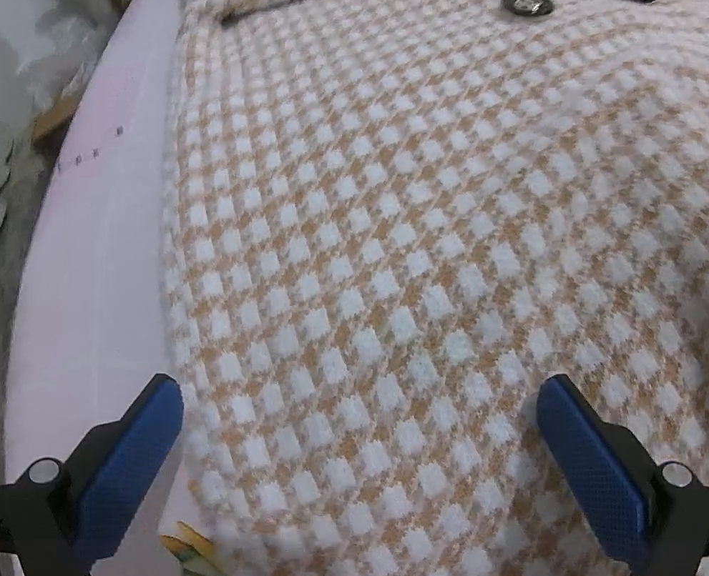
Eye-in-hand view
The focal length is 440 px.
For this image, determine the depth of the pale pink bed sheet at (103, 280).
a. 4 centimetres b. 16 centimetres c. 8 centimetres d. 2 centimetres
b
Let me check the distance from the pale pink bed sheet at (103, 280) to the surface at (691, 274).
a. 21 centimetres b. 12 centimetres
a
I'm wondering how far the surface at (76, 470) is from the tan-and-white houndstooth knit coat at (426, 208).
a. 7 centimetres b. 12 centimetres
b
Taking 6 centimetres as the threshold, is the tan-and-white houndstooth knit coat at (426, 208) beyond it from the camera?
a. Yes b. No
a
